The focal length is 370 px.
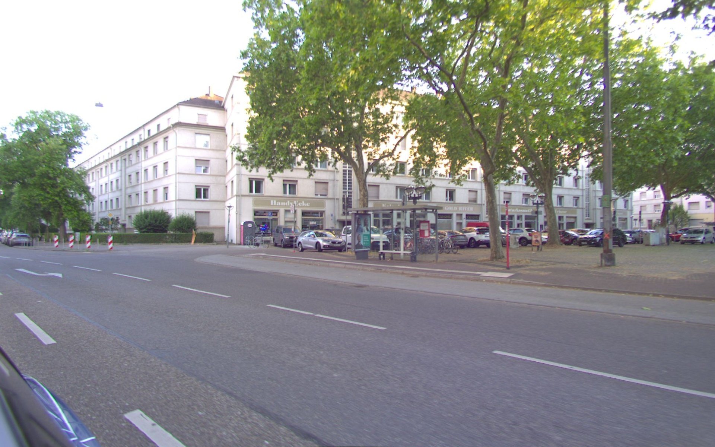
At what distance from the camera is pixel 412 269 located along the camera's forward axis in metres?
14.6

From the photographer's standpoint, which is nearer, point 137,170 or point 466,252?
point 466,252

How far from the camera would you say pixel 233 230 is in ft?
125

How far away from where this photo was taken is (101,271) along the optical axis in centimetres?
1422

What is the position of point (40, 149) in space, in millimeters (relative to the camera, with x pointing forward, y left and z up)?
(47277, 39629, 9028)

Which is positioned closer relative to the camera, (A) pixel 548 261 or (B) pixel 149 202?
(A) pixel 548 261

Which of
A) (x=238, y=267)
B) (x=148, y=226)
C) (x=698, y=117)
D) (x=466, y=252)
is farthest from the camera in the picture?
(x=148, y=226)

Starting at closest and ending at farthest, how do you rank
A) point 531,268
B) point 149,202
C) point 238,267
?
point 531,268
point 238,267
point 149,202

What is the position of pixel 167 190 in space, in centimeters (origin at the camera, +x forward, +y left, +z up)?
(4478, 2223, 373)

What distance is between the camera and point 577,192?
5967cm

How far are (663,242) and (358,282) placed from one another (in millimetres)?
33964

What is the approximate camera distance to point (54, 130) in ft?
161

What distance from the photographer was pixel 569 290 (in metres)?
10.2

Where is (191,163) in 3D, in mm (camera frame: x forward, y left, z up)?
(43523, 18850, 6683)

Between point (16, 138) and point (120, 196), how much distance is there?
1568 centimetres

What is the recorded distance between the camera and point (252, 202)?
3752 centimetres

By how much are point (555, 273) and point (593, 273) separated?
3.76 feet

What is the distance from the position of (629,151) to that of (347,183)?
26.6 metres

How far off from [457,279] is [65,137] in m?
55.1

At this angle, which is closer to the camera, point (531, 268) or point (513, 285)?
point (513, 285)

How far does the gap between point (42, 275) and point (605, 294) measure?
58.4 feet

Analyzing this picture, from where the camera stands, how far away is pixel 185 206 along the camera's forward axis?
43077mm

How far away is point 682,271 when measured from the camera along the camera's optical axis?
12200 mm
